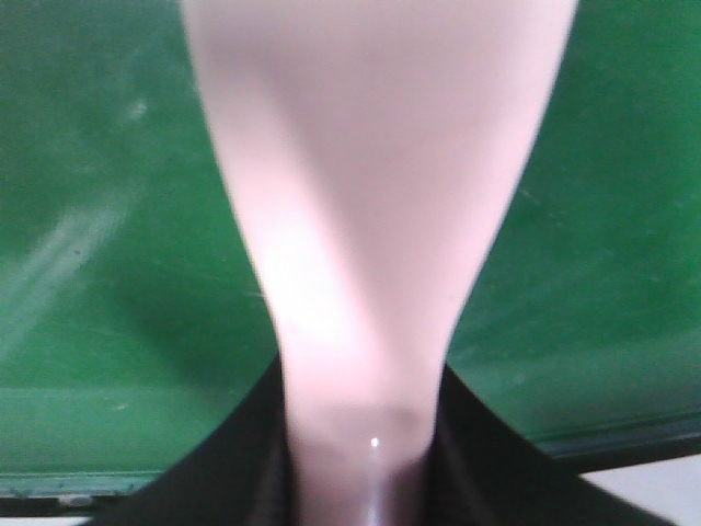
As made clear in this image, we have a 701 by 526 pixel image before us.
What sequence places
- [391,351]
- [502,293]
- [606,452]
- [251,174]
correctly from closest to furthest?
[391,351] → [251,174] → [502,293] → [606,452]

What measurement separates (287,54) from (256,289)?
0.07 metres

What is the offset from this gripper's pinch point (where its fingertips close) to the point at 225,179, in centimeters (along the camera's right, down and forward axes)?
(-3.1, -4.6, 1.0)

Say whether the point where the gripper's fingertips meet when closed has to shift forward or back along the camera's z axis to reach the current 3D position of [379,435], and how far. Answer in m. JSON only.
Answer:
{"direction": "back", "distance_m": 0.032}

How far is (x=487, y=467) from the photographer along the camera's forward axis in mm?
74

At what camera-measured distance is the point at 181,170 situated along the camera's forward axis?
12.8cm

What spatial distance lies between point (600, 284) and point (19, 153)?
152mm

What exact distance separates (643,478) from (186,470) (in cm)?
16.8

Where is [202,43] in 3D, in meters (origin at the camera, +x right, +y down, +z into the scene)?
(-0.032, -0.043, 0.115)

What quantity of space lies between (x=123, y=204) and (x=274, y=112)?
0.05m

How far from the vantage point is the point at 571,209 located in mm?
141

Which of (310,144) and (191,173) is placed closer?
(310,144)

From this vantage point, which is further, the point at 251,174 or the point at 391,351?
the point at 251,174

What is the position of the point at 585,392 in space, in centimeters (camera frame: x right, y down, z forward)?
(7.6, 4.9, 17.8)

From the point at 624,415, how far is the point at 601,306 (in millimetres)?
50

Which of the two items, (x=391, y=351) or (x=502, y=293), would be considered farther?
(x=502, y=293)

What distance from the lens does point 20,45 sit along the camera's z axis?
0.362ft

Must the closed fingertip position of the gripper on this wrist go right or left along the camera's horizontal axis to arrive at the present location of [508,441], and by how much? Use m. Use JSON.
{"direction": "right", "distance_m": 0.022}

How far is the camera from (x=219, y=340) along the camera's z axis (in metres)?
0.16

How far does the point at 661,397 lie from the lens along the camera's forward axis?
0.595 ft

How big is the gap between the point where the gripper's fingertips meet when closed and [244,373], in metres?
0.06

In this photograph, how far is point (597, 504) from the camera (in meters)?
0.06

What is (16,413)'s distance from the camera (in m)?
0.17

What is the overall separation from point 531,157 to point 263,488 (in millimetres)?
99

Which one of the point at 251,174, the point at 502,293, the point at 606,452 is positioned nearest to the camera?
the point at 251,174

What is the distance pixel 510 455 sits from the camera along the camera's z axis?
0.07 m

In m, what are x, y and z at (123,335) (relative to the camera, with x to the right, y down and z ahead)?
(-0.066, 0.027, 0.157)
